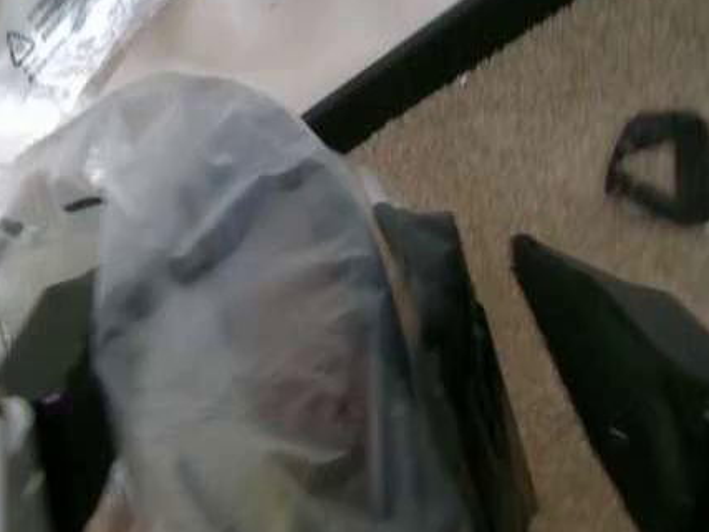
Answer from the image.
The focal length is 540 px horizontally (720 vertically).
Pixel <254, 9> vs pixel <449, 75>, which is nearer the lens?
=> Pixel <254, 9>
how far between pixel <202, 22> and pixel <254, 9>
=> 1.6 inches
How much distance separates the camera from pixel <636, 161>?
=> 14.9 inches
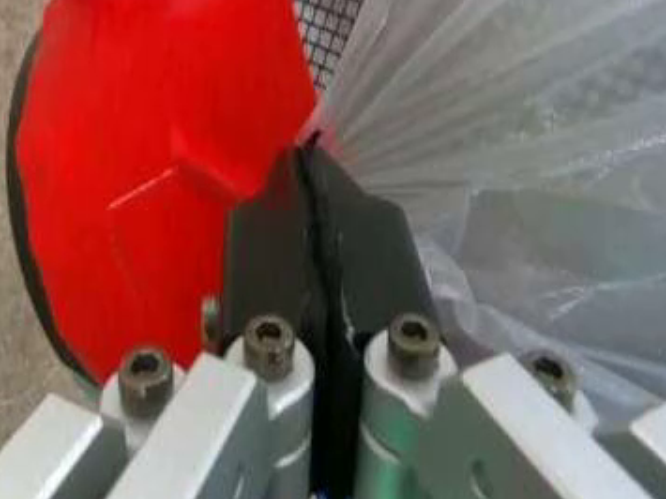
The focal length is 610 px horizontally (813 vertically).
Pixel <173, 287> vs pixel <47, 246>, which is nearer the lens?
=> Pixel <173, 287>
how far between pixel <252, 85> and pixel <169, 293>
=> 2.3 inches
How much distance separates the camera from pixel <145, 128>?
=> 7.1 inches
